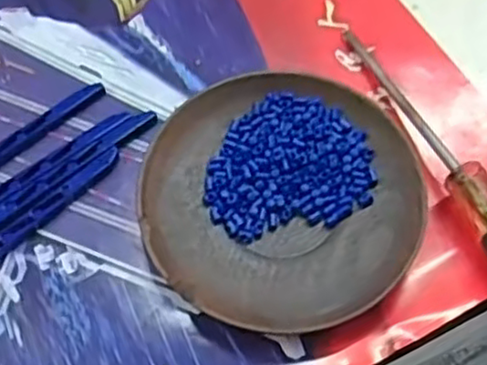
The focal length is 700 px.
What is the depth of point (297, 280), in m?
0.285
